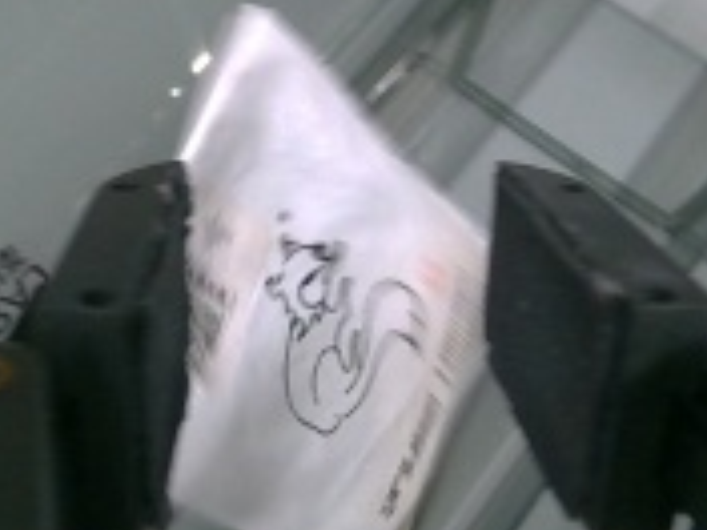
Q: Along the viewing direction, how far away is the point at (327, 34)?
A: 213 mm.
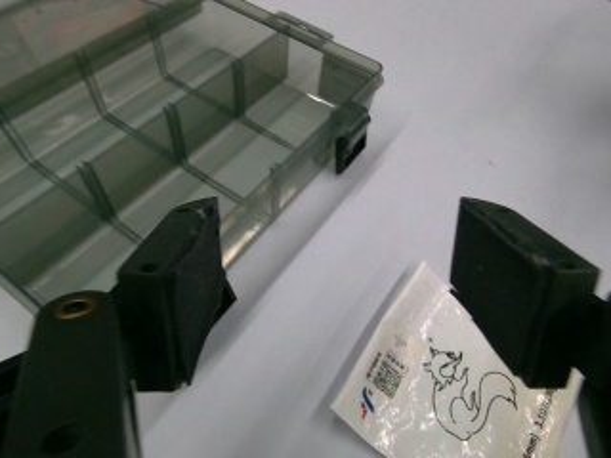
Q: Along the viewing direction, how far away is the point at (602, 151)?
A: 265 mm.
